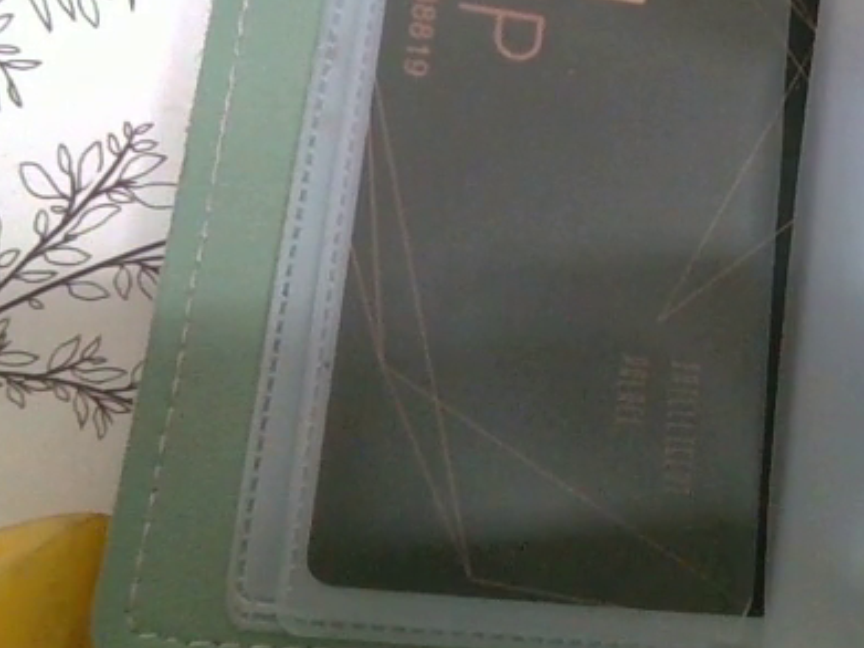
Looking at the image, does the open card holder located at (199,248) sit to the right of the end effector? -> No
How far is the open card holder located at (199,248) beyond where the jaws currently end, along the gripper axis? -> 1.3 cm
